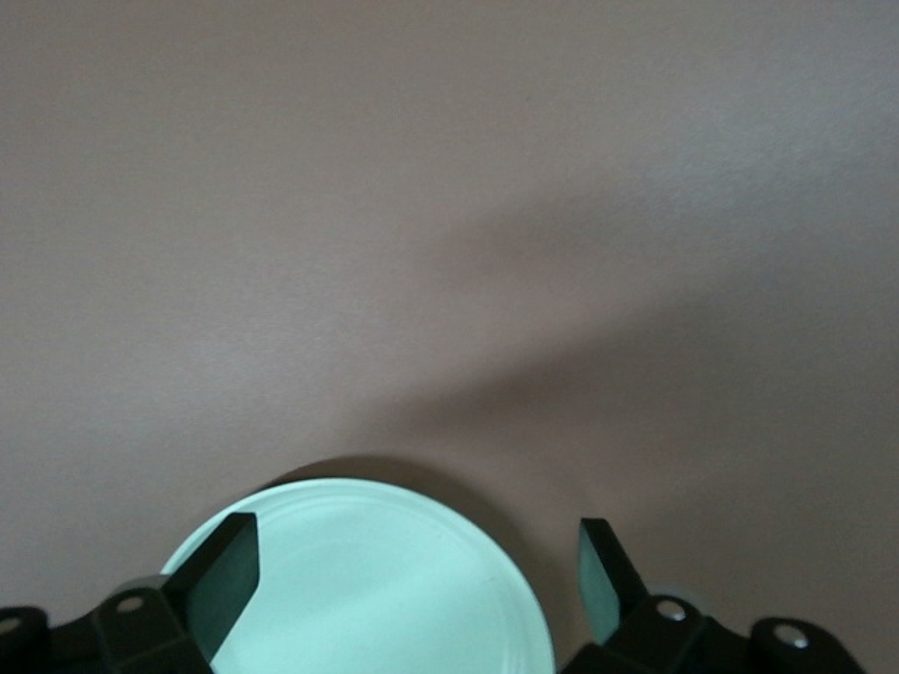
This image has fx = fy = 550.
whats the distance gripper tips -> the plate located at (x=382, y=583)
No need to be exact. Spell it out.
twelve centimetres
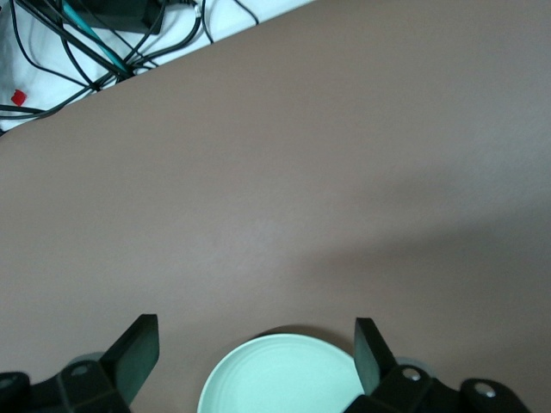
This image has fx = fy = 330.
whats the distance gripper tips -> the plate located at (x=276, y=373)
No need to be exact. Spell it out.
twenty-two centimetres
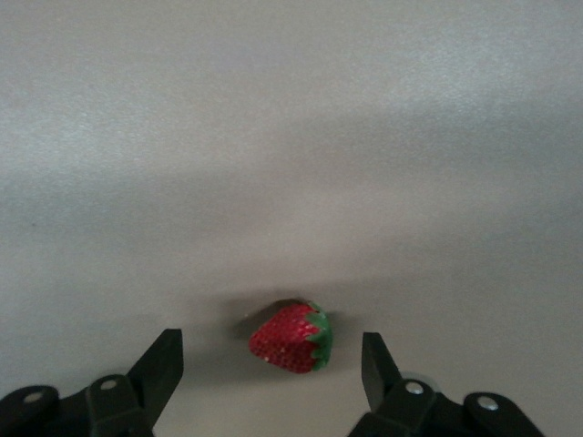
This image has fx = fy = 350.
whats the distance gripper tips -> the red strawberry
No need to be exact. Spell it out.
two centimetres
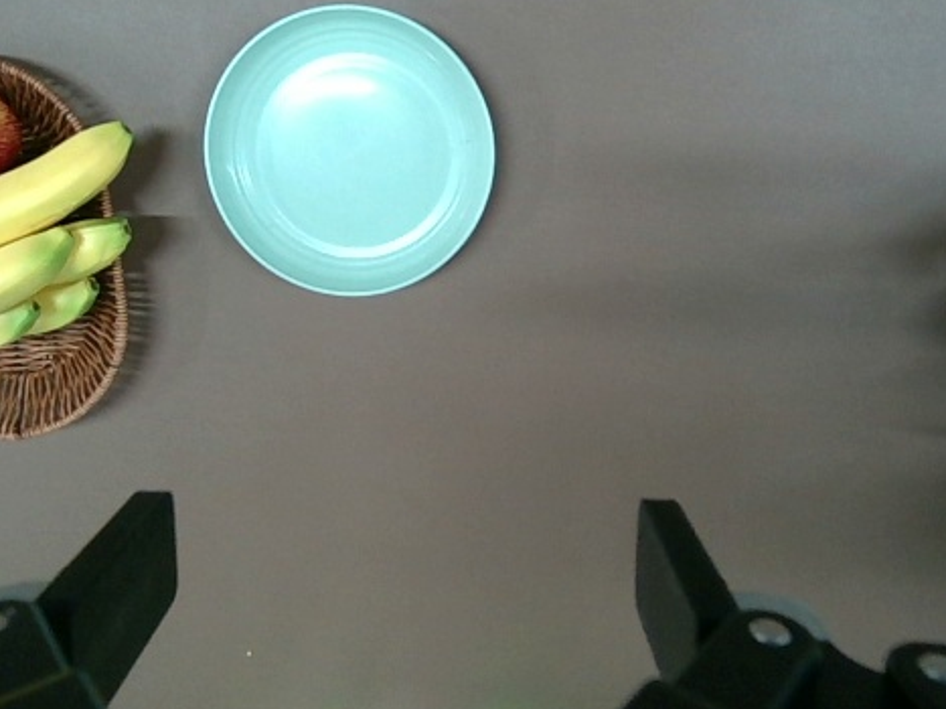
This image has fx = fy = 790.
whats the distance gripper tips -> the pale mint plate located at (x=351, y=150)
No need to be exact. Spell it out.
forty-one centimetres
